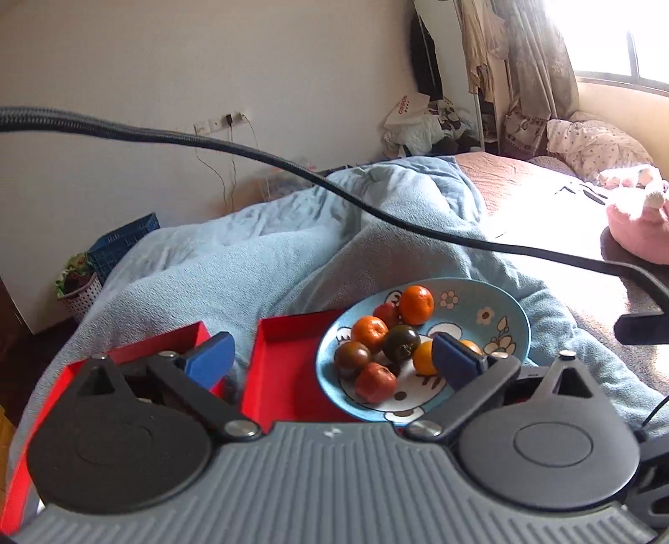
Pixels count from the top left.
- Less than 300 cm between the lens and the surface at <518, 146>?
- yep
- What's the camera depth reading for the surface at <80, 254>? Answer in centimetres.
- 155 cm
- Tell me the distance from the camera to the surface at <101, 230>. Answer in centimetres.
- 162 cm
- Between the surface at <518, 146> and the surface at <87, 150>, how far is it? Answer in centimetres.
- 273 cm
- What distance separates the surface at <349, 172> from the camera? Answer in centimetres.
- 118 cm
- in the picture how much farther away the surface at <223, 300> is than the surface at <448, 284>
Answer in centimetres.
- 7 cm
- Judging from the image, how far is the surface at <223, 300> from the surface at <448, 284>? Answer in centimetres.
- 29 cm
- how far is the surface at <80, 254> from the surface at <101, 230> in real life
Answer in centimetres.
- 22 cm
